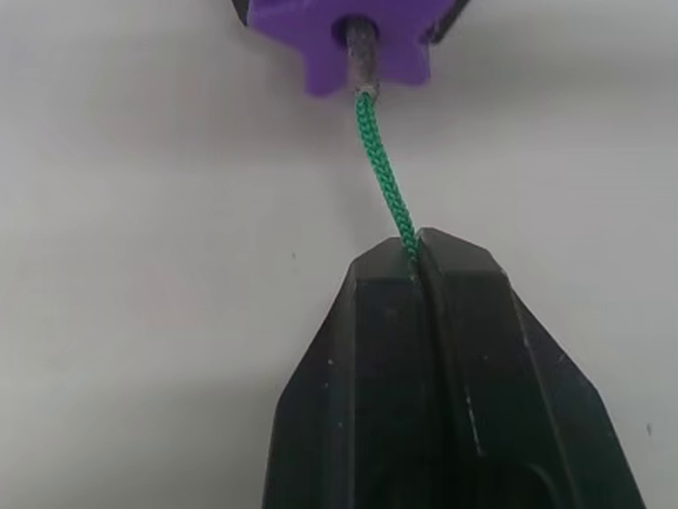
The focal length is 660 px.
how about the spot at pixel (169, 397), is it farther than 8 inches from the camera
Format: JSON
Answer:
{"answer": false}
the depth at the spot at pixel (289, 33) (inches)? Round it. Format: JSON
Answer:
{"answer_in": 4}
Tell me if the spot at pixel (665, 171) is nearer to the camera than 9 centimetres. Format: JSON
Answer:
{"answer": false}
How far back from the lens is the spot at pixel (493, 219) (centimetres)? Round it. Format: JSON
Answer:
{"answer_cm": 11}
